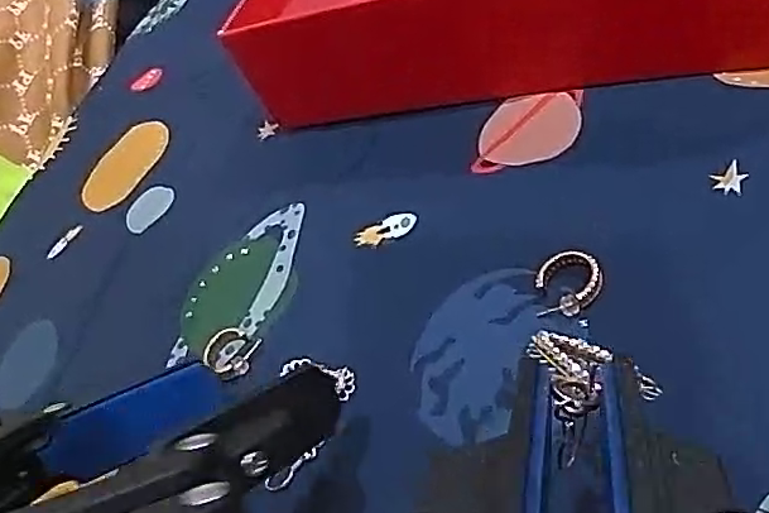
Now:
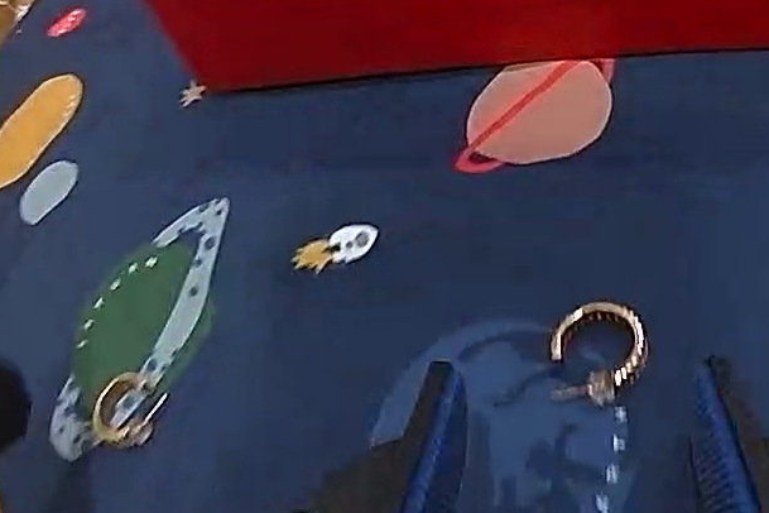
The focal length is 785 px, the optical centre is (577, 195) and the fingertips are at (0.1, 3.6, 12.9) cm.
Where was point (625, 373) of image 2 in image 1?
[585, 294]
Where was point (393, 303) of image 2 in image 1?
[428, 265]
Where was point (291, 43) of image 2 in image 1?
[344, 89]
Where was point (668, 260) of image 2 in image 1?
[618, 225]
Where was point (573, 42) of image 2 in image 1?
[554, 79]
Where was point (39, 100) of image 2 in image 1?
[130, 141]
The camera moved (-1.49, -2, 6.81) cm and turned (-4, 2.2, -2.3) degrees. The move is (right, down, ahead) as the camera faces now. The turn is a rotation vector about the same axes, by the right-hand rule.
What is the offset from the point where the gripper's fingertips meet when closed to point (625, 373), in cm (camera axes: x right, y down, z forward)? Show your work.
In image 1: (585, 294)
Lens distortion: small
With the camera's turn undone = (585, 294) rotated by (4, -2.2, 2.3) degrees = (552, 238)
Parallax in y = 238 - 373 = -135 px
Pixels from centre = 238 - 195 = 43 px
Depth = (focal length * move down - pixels from centre * move ahead) / parallax = (785 * (-2) - 43 * 6.81) / (-135) = (-1570 - 292.83) / (-135) = -1862.83 / (-135) = 13.8 cm
Right of the camera = (x - centre x) * depth / focal length = (625 - 577) * 13.8 / 785 = 0.8 cm
Down from the camera = (y - centre y) * depth / focal length = (373 - 195) * 13.8 / 785 = 3.1 cm
From the fingertips = (right, down, depth) - fingertips = (0.8, 3.1, 13.8) - (0.1, 3.6, 12.9) = (0.7, -0.5, 0.9) cm
Between the fingers? maybe
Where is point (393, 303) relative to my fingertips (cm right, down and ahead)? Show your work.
In image 1: (428, 265)
Lens distortion: small
With the camera's turn undone = (428, 265) rotated by (4, -2.2, 2.3) degrees = (395, 204)
Parallax in y = 204 - 303 = -99 px
Pixels from centre = 204 - 195 = 9 px
Depth = (focal length * move down - pixels from centre * move ahead) / parallax = (785 * (-2) - 9 * 6.81) / (-99) = (-1570 - 61.29) / (-99) = -1631.29 / (-99) = 16.5 cm
Right of the camera = (x - centre x) * depth / focal length = (393 - 577) * 16.5 / 785 = -3.9 cm
Down from the camera = (y - centre y) * depth / focal length = (303 - 195) * 16.5 / 785 = 2.3 cm
From the fingertips = (right, down, depth) - fingertips = (-3.9, 2.3, 16.5) - (0.1, 3.6, 12.9) = (-4.0, -1.3, 3.6) cm
Between the fingers? no
